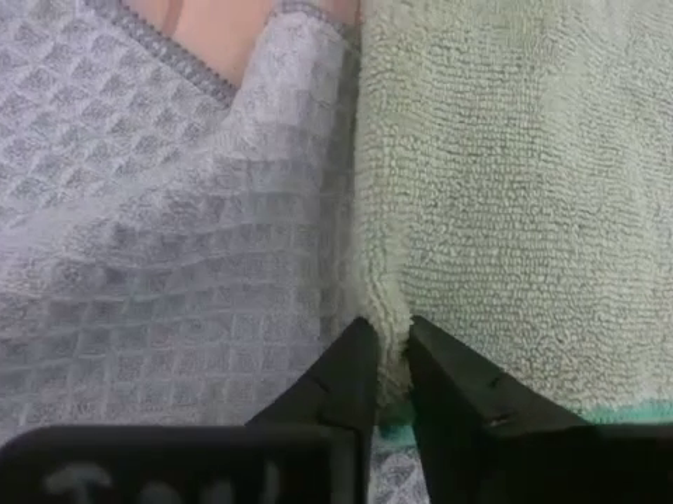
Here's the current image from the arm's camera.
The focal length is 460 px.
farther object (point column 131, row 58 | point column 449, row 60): point column 449, row 60
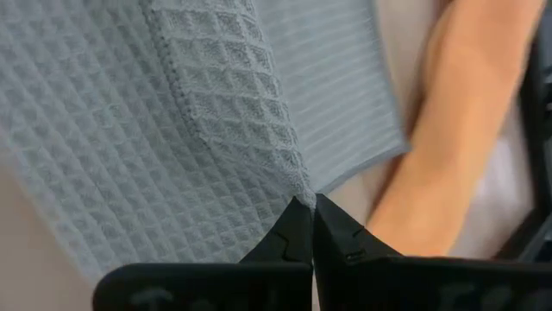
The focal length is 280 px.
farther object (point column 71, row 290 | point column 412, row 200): point column 412, row 200
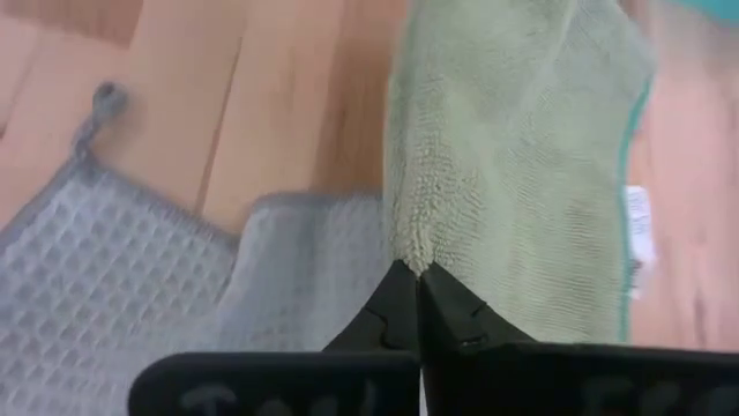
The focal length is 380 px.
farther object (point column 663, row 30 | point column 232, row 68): point column 663, row 30
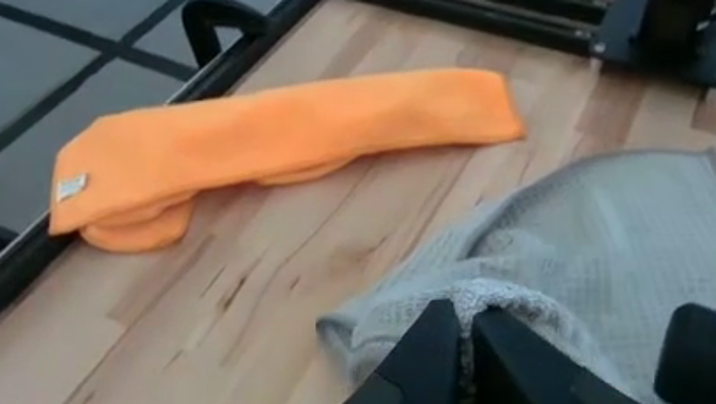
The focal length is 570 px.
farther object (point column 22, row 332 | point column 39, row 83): point column 39, row 83
